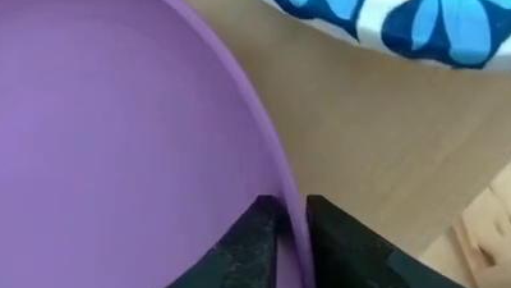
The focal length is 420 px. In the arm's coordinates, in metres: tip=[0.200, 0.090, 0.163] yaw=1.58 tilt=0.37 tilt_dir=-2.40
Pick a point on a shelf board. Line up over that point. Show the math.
Shelf board: pixel (426, 126)
Going straight down, the gripper lands at: (307, 191)
Error right in the picture ≈ 0.034 m
Error up in the picture ≈ 0.022 m
Picture right, in the arm's axes = (cos(yaw), sin(yaw)) = (cos(1.58), sin(1.58)) = (-0.009, 1.000)
Picture up, in the arm's axes = (-sin(yaw), cos(yaw)) = (-1.000, -0.009)
Move = error right * picture right + error up * picture up = 0.034 * (-0.009, 1.000) + 0.022 * (-1.000, -0.009) = (-0.022, 0.034) m
Target = tip + move = (0.200, 0.090) + (-0.022, 0.034) = (0.178, 0.124) m
Distance to move = sqrt((-0.022)^2 + 0.034^2) = 0.040 m
Lined up already (within 0.02 m)? 0.040 >= 0.02, so no
